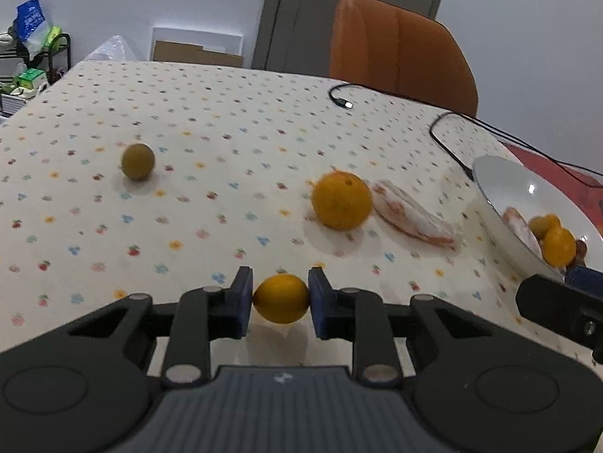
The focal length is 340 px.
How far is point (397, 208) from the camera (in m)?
0.241
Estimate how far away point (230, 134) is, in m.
0.309
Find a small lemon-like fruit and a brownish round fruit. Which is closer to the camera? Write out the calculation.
Small lemon-like fruit: pixel (282, 296), depth ≈ 12.9 cm
Brownish round fruit: pixel (139, 159), depth ≈ 22.3 cm
Comparison: 12.9 < 22.3
Closer: small lemon-like fruit
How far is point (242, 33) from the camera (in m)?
1.499
